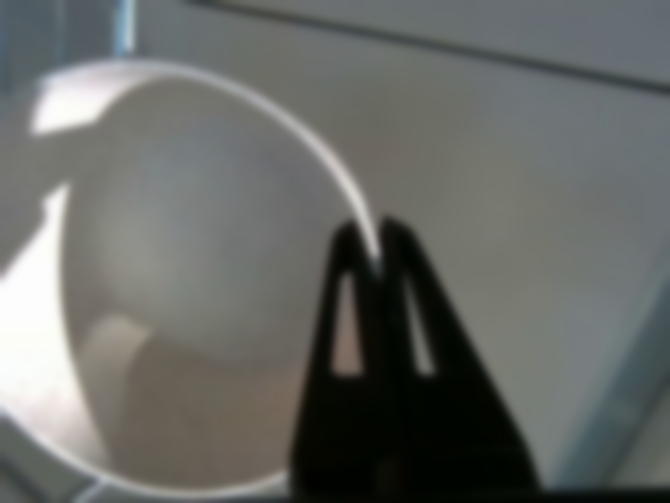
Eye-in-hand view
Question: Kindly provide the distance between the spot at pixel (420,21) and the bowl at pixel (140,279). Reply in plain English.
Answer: Estimated: 0.159 metres.

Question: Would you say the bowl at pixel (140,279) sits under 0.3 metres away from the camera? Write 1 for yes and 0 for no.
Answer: 1

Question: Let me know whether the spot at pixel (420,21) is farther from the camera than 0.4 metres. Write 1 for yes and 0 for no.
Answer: 0

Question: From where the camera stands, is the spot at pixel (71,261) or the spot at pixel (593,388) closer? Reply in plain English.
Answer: I'd say the spot at pixel (71,261).

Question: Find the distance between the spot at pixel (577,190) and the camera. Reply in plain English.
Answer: Estimated at 0.184 metres.

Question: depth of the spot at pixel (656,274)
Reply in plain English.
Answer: About 0.178 metres.

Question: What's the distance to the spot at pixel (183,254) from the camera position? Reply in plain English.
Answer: Maybe 0.169 metres.

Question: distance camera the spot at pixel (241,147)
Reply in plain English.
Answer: The spot at pixel (241,147) sits about 0.149 metres away.

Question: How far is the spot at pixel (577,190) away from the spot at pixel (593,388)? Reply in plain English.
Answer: 0.093 metres or so.

